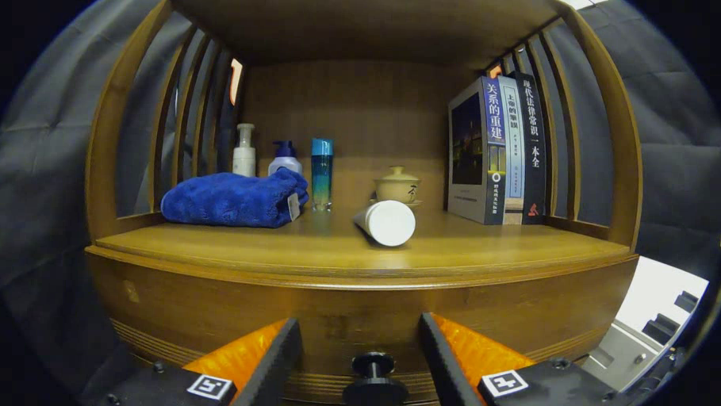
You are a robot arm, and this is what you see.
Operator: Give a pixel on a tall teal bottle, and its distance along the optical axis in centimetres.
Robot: (320, 171), 47.8 centimetres
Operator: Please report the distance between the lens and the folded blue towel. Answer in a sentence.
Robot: Looking through the camera, the folded blue towel is about 28.2 centimetres away.
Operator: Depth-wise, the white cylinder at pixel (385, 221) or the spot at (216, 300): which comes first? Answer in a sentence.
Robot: Comparing the white cylinder at pixel (385, 221) and the spot at (216, 300), the smaller distance from the camera belongs to the spot at (216, 300).
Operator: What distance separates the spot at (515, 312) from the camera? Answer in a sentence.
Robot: Looking through the camera, the spot at (515, 312) is about 14.5 centimetres away.
